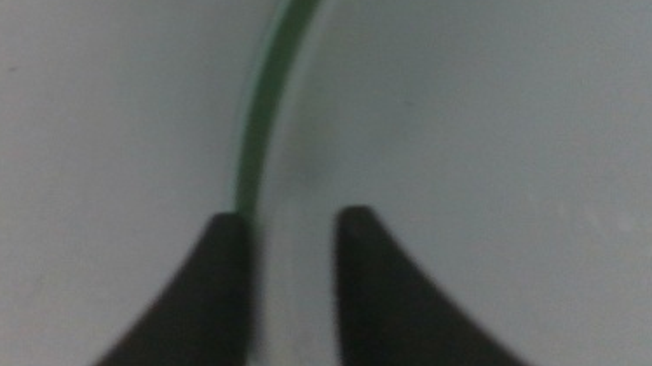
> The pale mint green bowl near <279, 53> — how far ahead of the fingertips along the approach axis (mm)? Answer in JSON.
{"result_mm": 51}
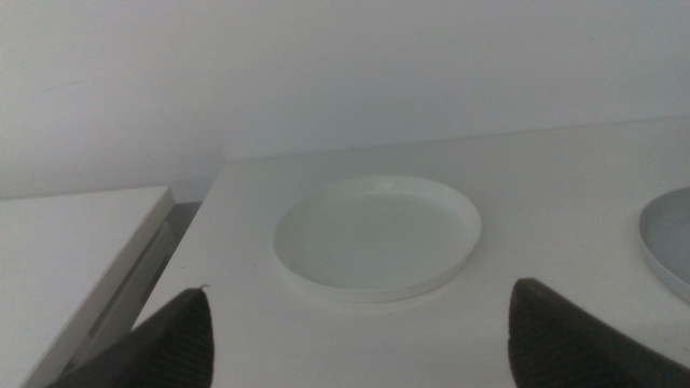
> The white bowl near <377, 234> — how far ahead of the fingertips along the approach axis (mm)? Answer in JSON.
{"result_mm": 309}
